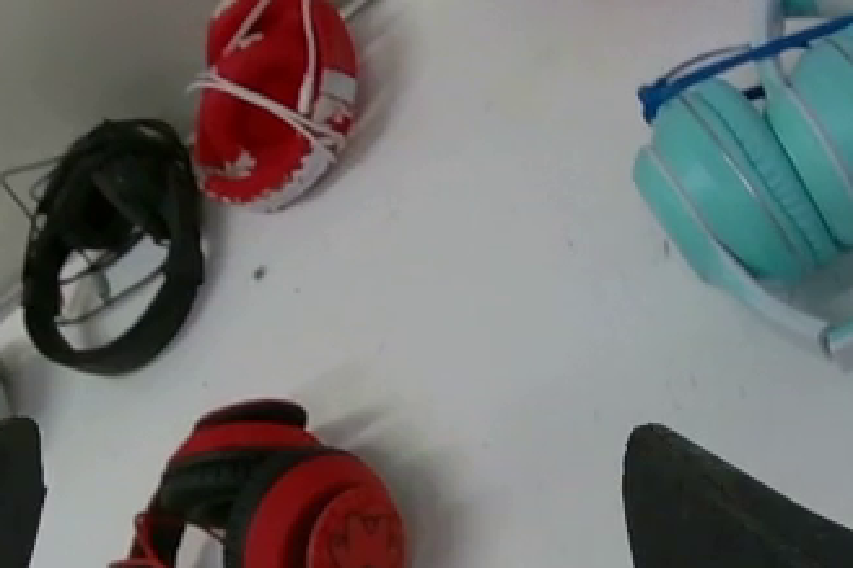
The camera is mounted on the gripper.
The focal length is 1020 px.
Operator: From the camera's view, which side of the light blue earcup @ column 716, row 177 should I push, left or right, to slide it toward the headphones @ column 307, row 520?
(a) right (b) left
Robot: (a)
Operator: If the gripper drifted off the light blue earcup and ended up over the headphones, which way did it drift, right or left?
(a) right (b) left
Robot: (b)
Operator: After turning the picture upside down, would the headphones end up nearer the top edge than the light blue earcup?
(a) no (b) yes
Robot: (b)
Operator: Does the headphones need a smaller clear spot on the shelf than the light blue earcup before the robot sets it down?
(a) no (b) yes
Robot: (a)
Operator: Which is safer from a crop that removes the top part of the photo, the headphones or the light blue earcup?
(a) the headphones (b) the light blue earcup
Robot: (a)
